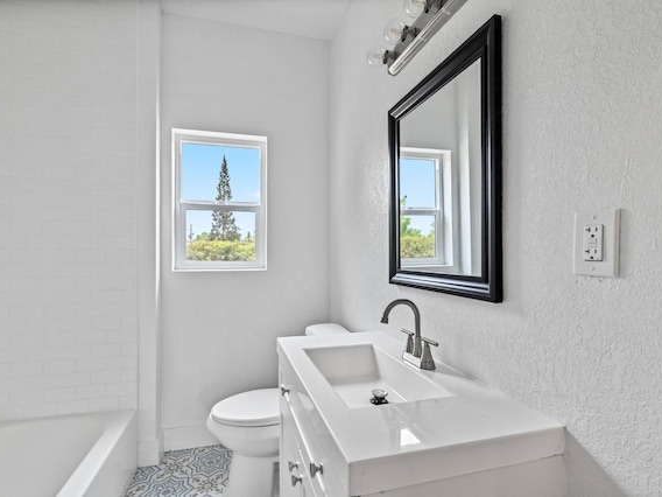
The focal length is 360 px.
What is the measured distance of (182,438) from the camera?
2.14 metres

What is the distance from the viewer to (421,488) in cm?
69

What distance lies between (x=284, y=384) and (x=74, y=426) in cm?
136

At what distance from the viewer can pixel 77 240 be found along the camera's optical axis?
197 cm

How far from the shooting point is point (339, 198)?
7.27ft

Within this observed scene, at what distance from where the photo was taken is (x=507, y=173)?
94cm

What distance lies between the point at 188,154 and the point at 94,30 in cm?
81

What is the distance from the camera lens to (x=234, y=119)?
226cm

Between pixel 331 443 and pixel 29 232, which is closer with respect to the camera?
pixel 331 443

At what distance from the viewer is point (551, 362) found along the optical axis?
818 mm

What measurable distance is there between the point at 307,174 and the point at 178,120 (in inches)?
33.3

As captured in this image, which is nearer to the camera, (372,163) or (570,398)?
(570,398)

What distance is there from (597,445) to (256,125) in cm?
222

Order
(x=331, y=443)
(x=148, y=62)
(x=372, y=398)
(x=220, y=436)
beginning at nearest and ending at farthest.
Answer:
(x=331, y=443) < (x=372, y=398) < (x=220, y=436) < (x=148, y=62)

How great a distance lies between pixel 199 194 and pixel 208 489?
164 centimetres

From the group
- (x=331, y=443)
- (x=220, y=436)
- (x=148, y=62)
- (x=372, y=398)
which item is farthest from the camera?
(x=148, y=62)

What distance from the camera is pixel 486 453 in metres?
0.72

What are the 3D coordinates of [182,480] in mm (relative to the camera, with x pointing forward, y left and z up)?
(1866, 780, -1213)

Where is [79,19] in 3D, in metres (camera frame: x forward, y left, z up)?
(1.99, 1.41, 1.29)

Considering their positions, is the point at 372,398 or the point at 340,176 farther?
the point at 340,176

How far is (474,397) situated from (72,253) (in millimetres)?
2109

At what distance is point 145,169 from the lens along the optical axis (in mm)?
2030

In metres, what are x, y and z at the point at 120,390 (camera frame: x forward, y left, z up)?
(2.00, 1.19, -0.80)
